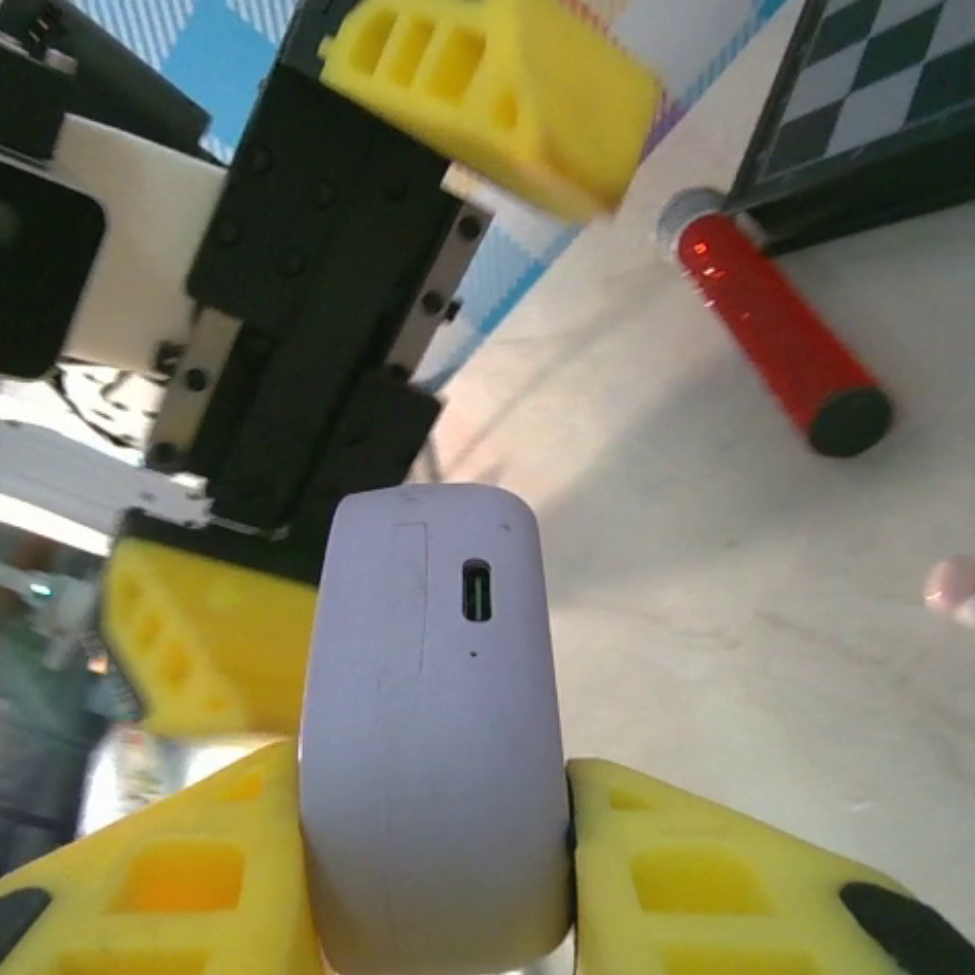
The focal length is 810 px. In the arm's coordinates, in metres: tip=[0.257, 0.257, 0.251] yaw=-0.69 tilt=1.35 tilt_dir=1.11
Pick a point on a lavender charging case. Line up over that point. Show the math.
Lavender charging case: at (437, 743)
Where the gripper would land: (443, 801)
Gap right in the image ≈ 0.016 m
Gap up in the image ≈ -0.006 m, after correcting for the viewing angle (in raw pixels, the point is above the landing spot)
Image right, in the arm's axes = (cos(yaw), sin(yaw)) = (cos(-0.69), sin(-0.69)) = (0.771, -0.637)
Image up, in the arm's axes = (-sin(yaw), cos(yaw)) = (0.637, 0.771)
Move = gap right · image right + gap up · image up = 0.016 · (0.771, -0.637) + (-0.006) · (0.637, 0.771) = (0.009, -0.015) m
Goal = tip + move = (0.257, 0.257) + (0.009, -0.015) = (0.266, 0.242) m
Distance to move = √(0.009² + (-0.015)²) = 0.017 m
Lined up before moving (within 0.02 m)? 0.017 < 0.02, so yes
